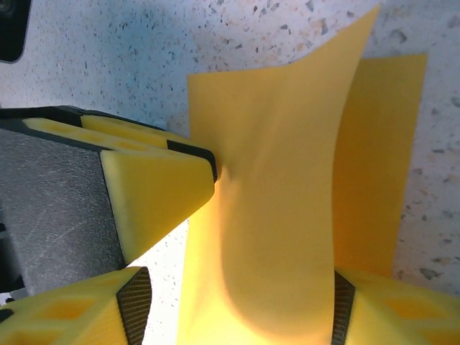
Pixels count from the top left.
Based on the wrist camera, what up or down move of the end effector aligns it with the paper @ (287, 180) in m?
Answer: 0.028 up
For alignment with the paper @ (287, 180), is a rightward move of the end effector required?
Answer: Yes.
